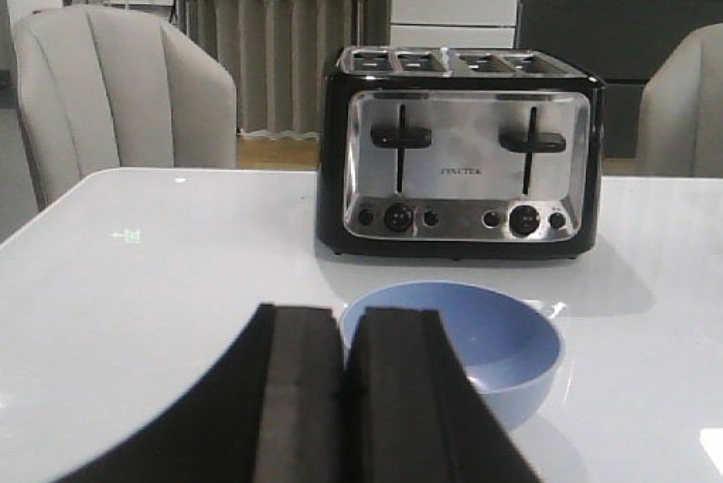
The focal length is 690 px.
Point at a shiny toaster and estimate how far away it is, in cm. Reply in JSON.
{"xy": [461, 152], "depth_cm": 61.8}
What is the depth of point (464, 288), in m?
0.480
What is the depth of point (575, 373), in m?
0.484
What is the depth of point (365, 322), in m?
0.109
